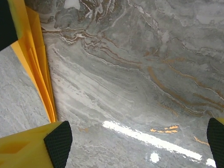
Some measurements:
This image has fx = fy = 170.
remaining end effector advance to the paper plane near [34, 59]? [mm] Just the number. 98
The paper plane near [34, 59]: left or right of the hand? left
